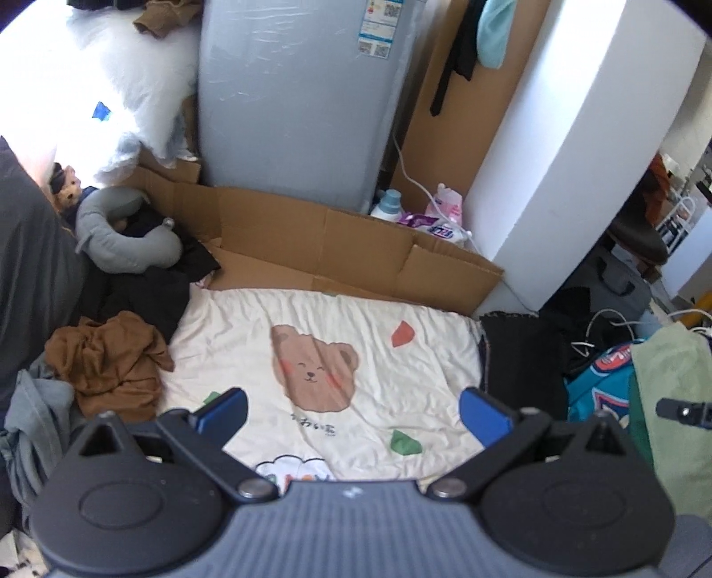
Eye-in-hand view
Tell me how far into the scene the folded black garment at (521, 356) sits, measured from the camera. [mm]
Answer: approximately 718 mm
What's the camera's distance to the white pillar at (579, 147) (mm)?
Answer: approximately 482 mm
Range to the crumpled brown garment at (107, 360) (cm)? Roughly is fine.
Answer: approximately 53 cm
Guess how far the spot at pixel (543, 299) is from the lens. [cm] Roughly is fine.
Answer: approximately 83 cm
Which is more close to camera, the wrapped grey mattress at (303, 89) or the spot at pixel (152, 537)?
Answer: the spot at pixel (152, 537)
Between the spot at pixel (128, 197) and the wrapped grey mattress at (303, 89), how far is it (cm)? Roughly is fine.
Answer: approximately 53 cm
